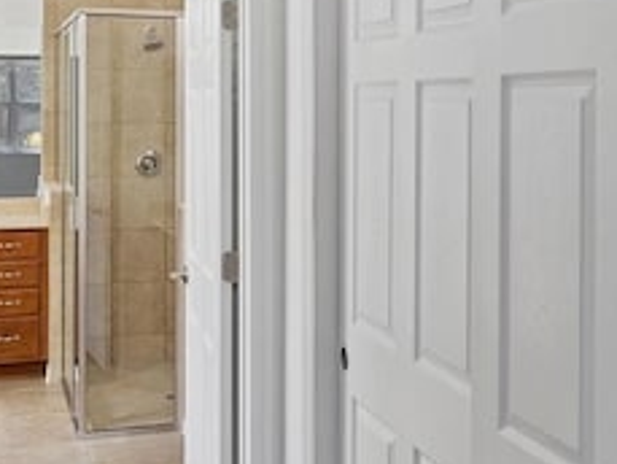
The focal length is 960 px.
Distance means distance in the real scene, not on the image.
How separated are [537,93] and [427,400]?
76 cm

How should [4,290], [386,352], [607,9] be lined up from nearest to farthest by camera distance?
[607,9]
[386,352]
[4,290]

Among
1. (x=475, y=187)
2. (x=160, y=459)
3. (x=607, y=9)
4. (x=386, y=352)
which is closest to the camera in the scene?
(x=607, y=9)

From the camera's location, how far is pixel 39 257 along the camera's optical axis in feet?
18.8

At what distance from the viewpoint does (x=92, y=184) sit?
482 centimetres

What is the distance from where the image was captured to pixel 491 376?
5.30 ft

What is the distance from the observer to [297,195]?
8.23 feet

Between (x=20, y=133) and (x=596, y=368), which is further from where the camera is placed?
(x=20, y=133)

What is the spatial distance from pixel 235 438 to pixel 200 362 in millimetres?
440

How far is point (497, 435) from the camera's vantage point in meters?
1.61

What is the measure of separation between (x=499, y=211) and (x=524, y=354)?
0.76 ft

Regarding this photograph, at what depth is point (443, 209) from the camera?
1850 mm

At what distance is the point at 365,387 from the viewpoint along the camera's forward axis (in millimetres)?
2284

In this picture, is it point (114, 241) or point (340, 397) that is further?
point (114, 241)

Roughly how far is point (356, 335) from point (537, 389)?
34.0 inches

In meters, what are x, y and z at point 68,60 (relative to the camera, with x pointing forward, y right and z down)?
(5.32, -1.34, -0.96)

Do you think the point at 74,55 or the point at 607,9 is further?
the point at 74,55

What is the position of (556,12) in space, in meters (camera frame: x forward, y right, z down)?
(1.38, 0.37, -0.32)

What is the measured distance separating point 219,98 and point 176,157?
2.07m

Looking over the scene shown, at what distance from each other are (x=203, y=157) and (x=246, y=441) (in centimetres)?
91

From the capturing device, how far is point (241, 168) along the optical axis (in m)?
2.69

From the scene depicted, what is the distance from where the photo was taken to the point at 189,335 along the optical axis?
3513mm

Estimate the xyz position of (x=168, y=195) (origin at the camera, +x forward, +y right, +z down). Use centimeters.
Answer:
(491, -71, -19)
